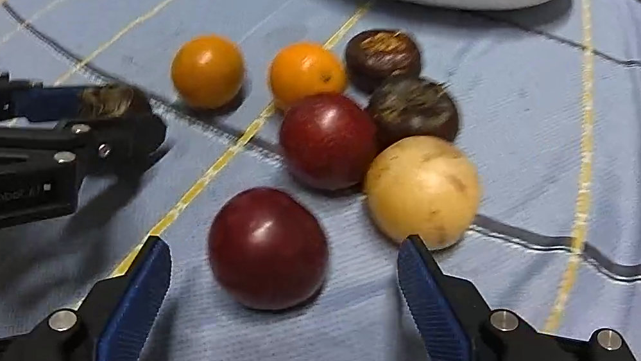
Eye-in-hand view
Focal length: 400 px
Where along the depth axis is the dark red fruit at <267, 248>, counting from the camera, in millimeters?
111 mm

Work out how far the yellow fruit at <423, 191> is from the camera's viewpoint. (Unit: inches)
4.9 in

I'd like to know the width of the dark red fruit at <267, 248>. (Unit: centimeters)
4.1 cm

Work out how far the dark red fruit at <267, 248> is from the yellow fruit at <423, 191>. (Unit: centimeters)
5.4 cm

